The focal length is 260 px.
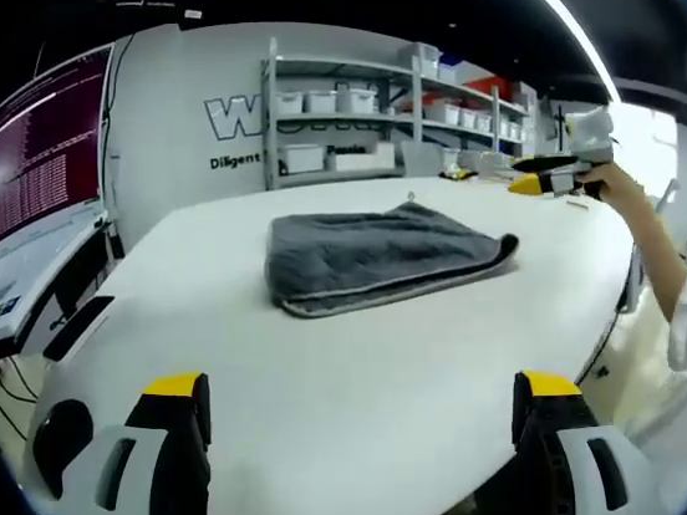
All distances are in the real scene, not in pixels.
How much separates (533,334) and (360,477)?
0.669 ft

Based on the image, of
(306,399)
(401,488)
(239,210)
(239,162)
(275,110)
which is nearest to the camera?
(401,488)

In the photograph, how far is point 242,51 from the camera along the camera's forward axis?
2.002 meters

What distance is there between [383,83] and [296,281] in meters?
3.340

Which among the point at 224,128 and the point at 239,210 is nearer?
the point at 239,210

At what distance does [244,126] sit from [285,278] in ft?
8.696

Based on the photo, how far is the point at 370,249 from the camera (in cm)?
35.8

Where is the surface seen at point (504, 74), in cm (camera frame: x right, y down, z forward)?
(304.5, -361.7, 349.9)

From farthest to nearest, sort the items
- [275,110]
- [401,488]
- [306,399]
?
[275,110] > [306,399] > [401,488]

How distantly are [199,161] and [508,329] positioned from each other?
279.6cm

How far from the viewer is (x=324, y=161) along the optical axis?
9.090ft

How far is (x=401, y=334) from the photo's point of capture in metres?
0.230

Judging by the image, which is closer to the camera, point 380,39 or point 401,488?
point 401,488

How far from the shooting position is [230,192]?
99.22 inches

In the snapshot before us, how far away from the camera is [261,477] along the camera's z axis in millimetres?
109

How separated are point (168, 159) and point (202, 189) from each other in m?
0.496

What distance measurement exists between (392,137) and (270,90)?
1.722 m

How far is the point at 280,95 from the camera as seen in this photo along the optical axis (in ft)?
6.552

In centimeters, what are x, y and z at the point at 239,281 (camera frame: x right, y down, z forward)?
(-14.1, 3.2, 34.0)

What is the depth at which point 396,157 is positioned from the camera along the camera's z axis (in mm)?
2742

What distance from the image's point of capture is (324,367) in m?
0.197

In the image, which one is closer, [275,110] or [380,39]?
[275,110]

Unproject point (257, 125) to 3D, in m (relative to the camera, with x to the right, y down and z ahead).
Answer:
(-0.909, -1.362, 2.392)
